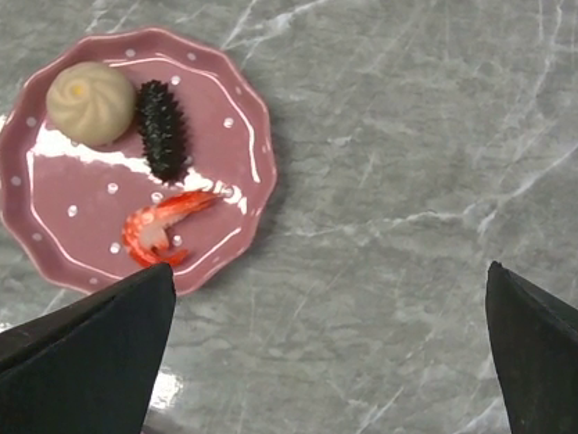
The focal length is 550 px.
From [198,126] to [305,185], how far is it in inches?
3.47

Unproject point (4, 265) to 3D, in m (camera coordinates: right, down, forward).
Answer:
(-0.204, 0.035, 0.415)

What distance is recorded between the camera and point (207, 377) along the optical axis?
0.394m

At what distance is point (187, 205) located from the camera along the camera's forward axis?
38.6 cm

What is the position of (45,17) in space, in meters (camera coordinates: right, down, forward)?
(-0.186, -0.153, 0.434)

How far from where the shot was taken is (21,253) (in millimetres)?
415

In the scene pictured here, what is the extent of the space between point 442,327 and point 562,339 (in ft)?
1.003

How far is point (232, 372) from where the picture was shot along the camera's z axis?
0.393 metres

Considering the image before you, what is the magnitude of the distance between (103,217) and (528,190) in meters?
0.311

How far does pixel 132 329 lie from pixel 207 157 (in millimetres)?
284

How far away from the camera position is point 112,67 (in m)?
0.394

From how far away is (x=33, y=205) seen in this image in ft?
1.336

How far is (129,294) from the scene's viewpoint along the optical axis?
0.414 ft

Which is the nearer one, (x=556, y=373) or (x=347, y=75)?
(x=556, y=373)

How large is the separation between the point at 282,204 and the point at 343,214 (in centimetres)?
4.5

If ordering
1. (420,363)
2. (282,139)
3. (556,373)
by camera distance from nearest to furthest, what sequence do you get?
1. (556,373)
2. (420,363)
3. (282,139)

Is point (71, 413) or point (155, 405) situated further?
point (155, 405)

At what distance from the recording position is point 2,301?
0.412 meters

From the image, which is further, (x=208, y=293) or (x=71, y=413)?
(x=208, y=293)

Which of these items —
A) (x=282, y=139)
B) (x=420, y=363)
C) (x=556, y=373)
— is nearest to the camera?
(x=556, y=373)

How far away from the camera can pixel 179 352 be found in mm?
398

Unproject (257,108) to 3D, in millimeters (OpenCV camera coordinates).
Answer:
(-22, -77, 391)

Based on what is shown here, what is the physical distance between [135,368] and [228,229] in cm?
26.7
